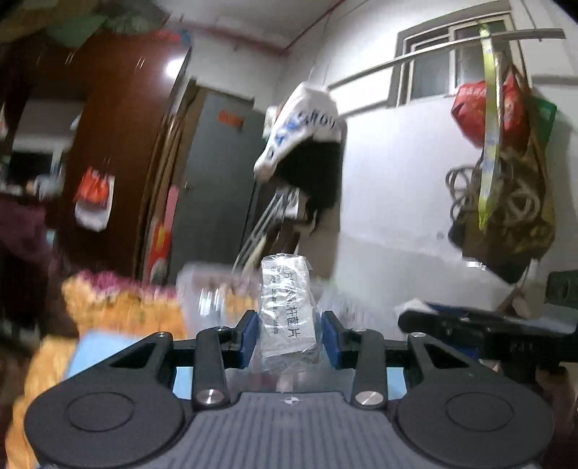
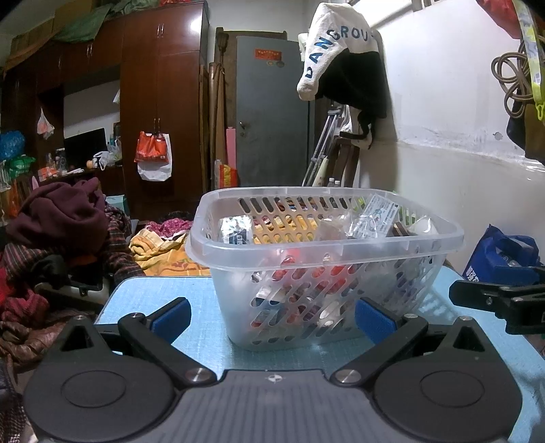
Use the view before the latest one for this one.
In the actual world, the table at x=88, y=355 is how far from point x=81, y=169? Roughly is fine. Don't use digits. Two hundred twenty-seven centimetres
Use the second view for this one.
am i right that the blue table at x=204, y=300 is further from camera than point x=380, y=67 No
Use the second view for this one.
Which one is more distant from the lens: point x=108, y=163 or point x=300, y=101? Point x=300, y=101
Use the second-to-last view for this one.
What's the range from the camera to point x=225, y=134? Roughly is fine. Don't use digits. Two hundred fifty-two centimetres
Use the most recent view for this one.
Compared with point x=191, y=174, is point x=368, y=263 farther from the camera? No
